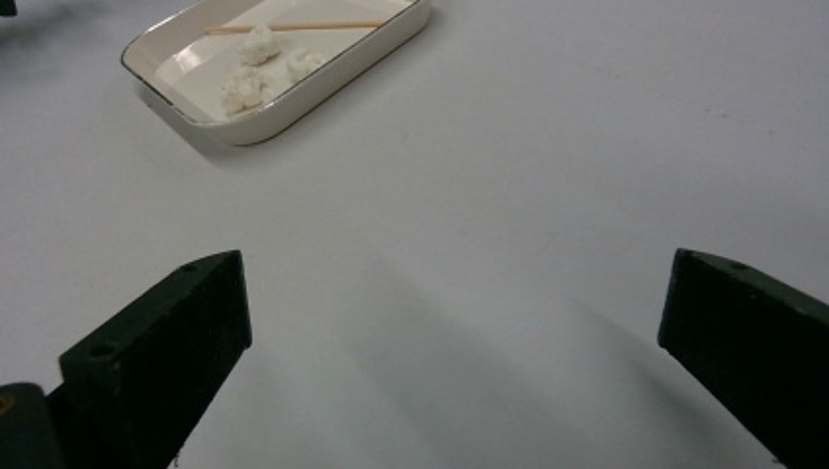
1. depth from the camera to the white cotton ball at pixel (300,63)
~20.9cm
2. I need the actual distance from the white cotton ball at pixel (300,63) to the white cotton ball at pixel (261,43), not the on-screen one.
~4.1cm
